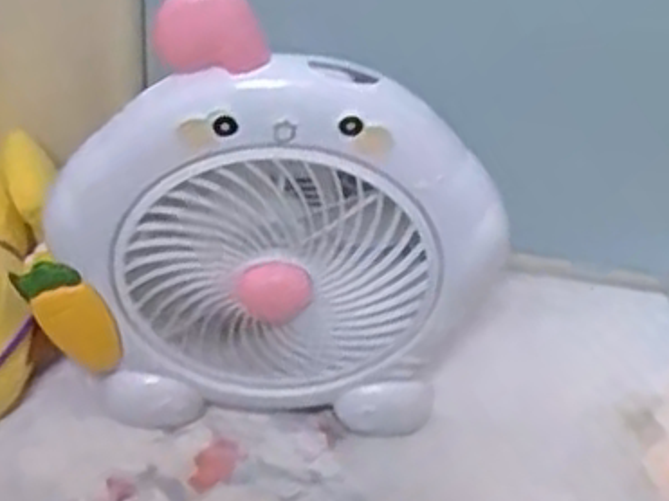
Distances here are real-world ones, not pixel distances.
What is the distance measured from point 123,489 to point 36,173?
21.2 centimetres

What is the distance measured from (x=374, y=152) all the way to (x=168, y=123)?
0.364ft

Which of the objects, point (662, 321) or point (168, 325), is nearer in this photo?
point (168, 325)

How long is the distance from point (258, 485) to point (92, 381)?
126 millimetres

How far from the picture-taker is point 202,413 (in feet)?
2.433

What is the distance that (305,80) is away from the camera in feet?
1.945

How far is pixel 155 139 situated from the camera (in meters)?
0.600

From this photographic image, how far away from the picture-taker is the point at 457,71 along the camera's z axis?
100.0cm

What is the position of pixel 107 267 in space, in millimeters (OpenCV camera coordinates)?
(-133, 10, 658)

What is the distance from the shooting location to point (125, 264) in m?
0.657

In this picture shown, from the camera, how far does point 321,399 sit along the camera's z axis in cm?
73.6

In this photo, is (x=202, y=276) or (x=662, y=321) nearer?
(x=202, y=276)

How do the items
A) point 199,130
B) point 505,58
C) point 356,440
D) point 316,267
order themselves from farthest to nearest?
point 505,58 > point 356,440 > point 316,267 > point 199,130

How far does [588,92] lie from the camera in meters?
1.042

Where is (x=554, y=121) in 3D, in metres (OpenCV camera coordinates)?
(0.203, -0.119, 1.051)

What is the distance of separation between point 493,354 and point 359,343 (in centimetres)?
12.0

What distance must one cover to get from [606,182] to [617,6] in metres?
0.175

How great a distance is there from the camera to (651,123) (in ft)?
3.513

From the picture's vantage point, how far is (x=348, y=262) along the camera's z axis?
0.667 meters

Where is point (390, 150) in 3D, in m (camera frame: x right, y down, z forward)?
(0.030, -0.054, 0.607)

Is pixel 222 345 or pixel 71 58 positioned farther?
pixel 71 58

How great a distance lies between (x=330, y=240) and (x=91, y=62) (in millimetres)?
273

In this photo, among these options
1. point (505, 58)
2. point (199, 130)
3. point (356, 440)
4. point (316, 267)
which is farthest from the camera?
point (505, 58)
